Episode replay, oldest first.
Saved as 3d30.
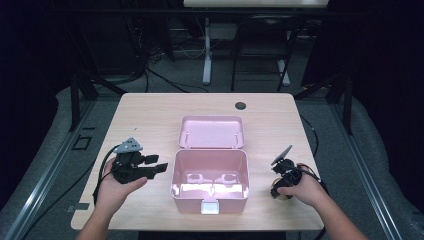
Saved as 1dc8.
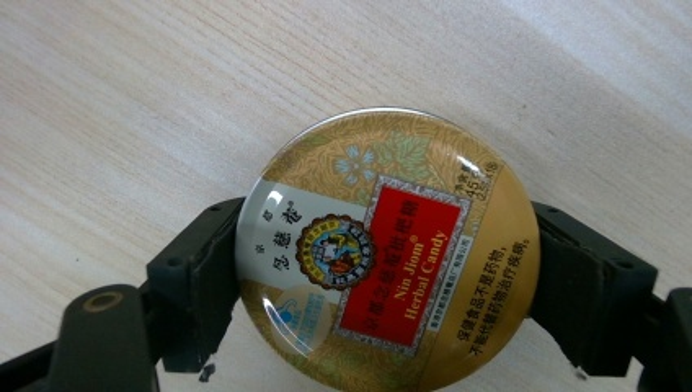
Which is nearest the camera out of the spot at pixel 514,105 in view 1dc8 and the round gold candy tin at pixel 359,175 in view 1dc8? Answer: The round gold candy tin at pixel 359,175 in view 1dc8.
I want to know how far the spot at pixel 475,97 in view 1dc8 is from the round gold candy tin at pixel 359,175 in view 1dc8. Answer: Approximately 4.6 cm.
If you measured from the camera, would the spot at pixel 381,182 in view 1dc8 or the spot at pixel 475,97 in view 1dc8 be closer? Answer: The spot at pixel 381,182 in view 1dc8.
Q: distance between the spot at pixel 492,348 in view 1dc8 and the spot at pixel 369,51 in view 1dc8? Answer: Approximately 7.6 cm.
